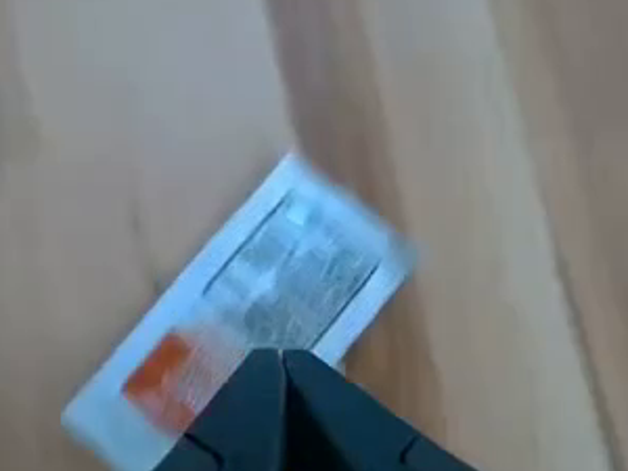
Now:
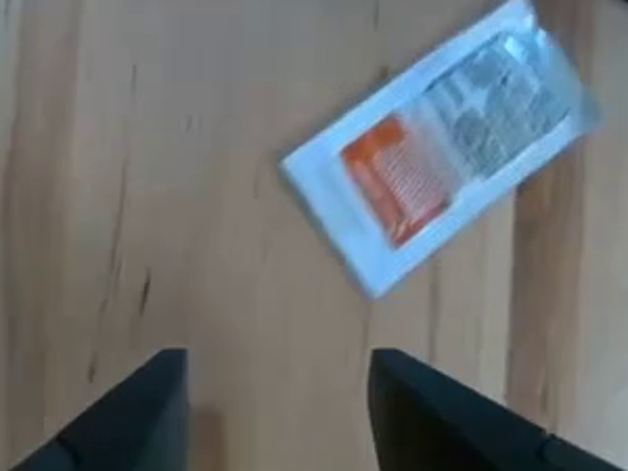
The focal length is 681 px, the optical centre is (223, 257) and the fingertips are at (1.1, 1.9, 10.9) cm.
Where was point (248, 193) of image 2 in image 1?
[34, 457]
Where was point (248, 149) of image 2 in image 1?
[25, 412]
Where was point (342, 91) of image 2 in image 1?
[117, 313]
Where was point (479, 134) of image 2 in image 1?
[276, 322]
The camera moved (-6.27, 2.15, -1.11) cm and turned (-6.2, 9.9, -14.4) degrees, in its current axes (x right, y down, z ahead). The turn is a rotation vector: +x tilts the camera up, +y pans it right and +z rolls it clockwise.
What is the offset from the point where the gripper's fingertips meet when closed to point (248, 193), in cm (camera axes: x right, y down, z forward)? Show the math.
Match in image 1: (34, 457)
Lens distortion: small
With the camera's turn undone = (34, 457) rotated by (6.2, -9.9, 14.4) degrees = (-131, 321)
Disparity in x = -131 - 248 = -379 px
Pixels from centre = -131 - 223 = -354 px
Depth = (focal length · move right - pixels from centre · move ahead) / disparity = (681 · (-6.27) - (-354) · (-1.11)) / (-379) = (-4269.87 - 392.94) / (-379) = -4662.81 / (-379) = 12.3 cm
Right of the camera = (x - centre x) · depth / focal length = (248 - 223) · 12.3 / 681 = 0.5 cm
Down from the camera = (y - centre y) · depth / focal length = (193 - 257) · 12.3 / 681 = -1.2 cm
Offset = (right, down, depth) - fingertips = (0.5, -1.2, 12.3) - (1.1, 1.9, 10.9) = (-0.6, -3.1, 1.4) cm
Is that point where the fingertips would close? no
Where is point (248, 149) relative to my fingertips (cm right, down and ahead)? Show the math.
Match in image 1: (25, 412)
Lens distortion: small
With the camera's turn undone = (25, 412) rotated by (6.2, -9.9, 14.4) degrees = (-131, 273)
Disparity in x = -131 - 248 = -379 px
Pixels from centre = -131 - 223 = -354 px
Depth = (focal length · move right - pixels from centre · move ahead) / disparity = (681 · (-6.27) - (-354) · (-1.11)) / (-379) = (-4269.87 - 392.94) / (-379) = -4662.81 / (-379) = 12.3 cm
Right of the camera = (x - centre x) · depth / focal length = (248 - 223) · 12.3 / 681 = 0.5 cm
Down from the camera = (y - centre y) · depth / focal length = (149 - 257) · 12.3 / 681 = -2.0 cm
Offset = (right, down, depth) - fingertips = (0.5, -2.0, 12.3) - (1.1, 1.9, 10.9) = (-0.6, -3.9, 1.4) cm
Is that point where the fingertips would close? no
